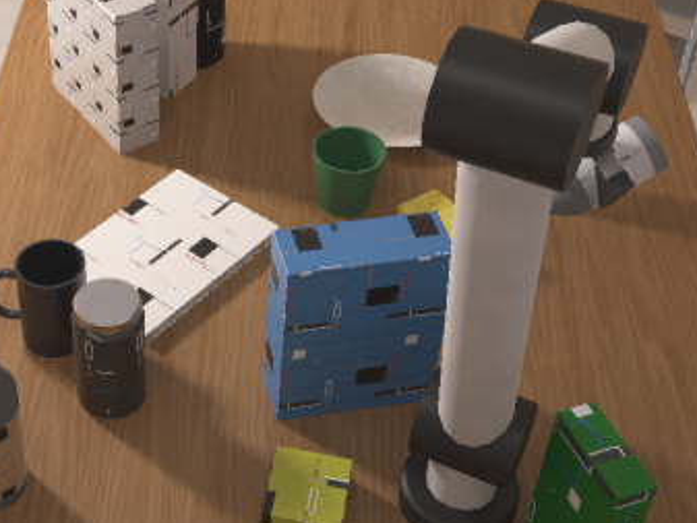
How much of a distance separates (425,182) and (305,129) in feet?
0.563

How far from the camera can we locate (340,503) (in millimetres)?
1245

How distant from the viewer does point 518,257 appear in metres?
0.931

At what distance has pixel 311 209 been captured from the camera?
1.579 metres

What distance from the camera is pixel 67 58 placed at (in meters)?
1.643

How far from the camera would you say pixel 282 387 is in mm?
1310

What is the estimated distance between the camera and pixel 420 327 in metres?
1.302

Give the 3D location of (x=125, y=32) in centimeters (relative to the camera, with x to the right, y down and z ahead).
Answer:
(-25.4, -26.3, 150.6)

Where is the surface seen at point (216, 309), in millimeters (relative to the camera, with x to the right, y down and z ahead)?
(-143, 52, 1449)

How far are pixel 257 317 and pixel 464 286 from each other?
502mm

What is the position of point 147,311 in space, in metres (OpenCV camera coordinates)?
(-0.213, 0.054, 1.416)

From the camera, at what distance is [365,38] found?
1845mm

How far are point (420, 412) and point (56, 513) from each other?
35.3cm

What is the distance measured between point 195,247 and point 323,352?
271 millimetres

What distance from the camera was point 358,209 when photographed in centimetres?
156.9

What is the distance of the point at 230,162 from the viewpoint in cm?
163.0
